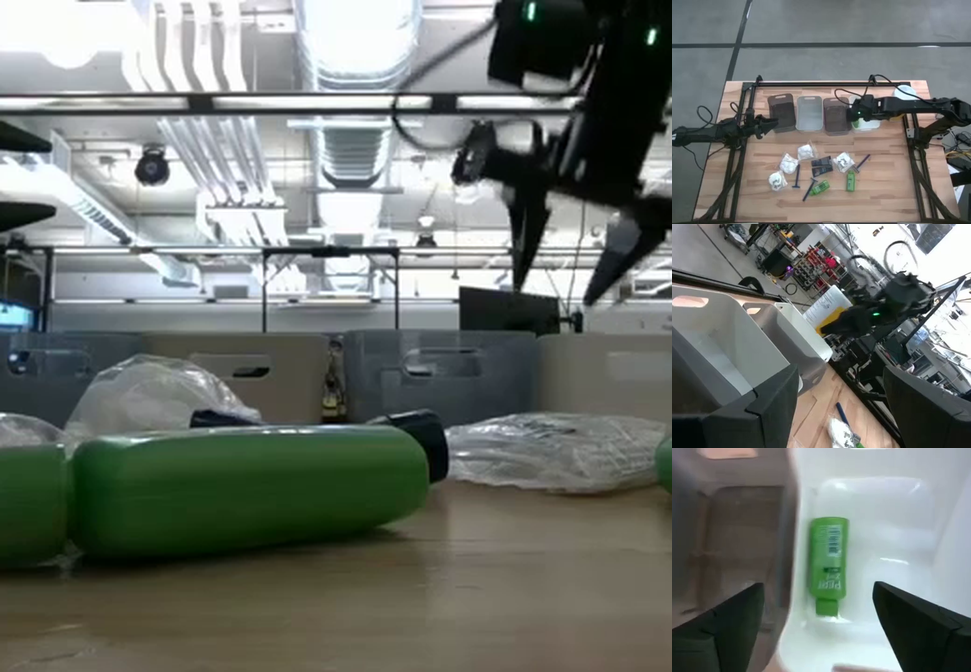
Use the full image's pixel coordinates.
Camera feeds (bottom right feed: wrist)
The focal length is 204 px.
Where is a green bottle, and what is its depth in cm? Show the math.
Location: (828, 564)
Opposite edges: (825, 616), (828, 517)
Apparent size = √((828 − 825)² + (616 − 517)²) = 99 px
Real size ≈ 10.2 cm
Distance = focal length × real size / apparent size = 204 × 10.2 / 99 = 21.0 cm
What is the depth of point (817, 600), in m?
0.207
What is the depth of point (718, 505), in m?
0.263
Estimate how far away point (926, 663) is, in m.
0.069
